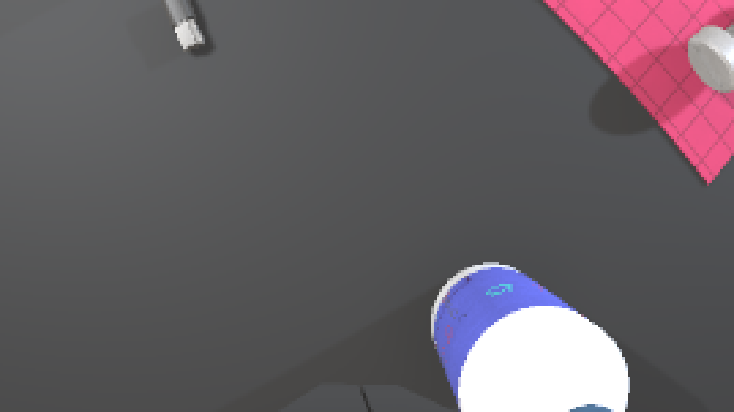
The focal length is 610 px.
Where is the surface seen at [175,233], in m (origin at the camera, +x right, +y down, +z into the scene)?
(-0.108, 0.014, 0.334)

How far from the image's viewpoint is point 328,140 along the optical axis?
0.33m

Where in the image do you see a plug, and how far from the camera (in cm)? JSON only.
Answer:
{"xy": [181, 20], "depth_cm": 31.4}

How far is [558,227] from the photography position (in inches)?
13.25

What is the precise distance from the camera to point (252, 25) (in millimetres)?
327

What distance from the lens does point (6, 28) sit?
0.32 meters

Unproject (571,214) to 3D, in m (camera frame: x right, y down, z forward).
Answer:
(0.117, 0.003, 0.336)

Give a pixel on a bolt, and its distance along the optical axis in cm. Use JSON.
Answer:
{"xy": [727, 53], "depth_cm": 29.1}

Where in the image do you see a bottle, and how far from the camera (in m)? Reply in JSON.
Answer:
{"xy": [536, 369], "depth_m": 0.200}

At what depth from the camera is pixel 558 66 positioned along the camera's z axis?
330mm

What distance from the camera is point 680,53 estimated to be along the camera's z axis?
328 millimetres

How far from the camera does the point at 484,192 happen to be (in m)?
0.34

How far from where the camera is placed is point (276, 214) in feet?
1.10
